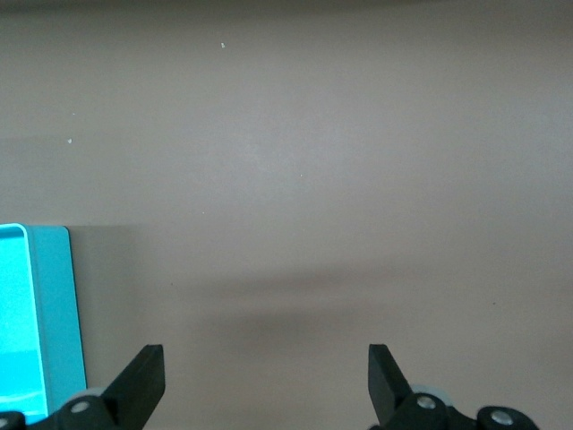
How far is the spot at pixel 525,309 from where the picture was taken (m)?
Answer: 0.56 m
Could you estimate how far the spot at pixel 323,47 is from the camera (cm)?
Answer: 54 cm
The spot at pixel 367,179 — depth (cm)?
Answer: 55 cm
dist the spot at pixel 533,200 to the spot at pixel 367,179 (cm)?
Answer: 27 cm
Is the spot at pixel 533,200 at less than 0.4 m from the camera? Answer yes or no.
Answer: No
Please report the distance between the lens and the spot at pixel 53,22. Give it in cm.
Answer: 53 cm
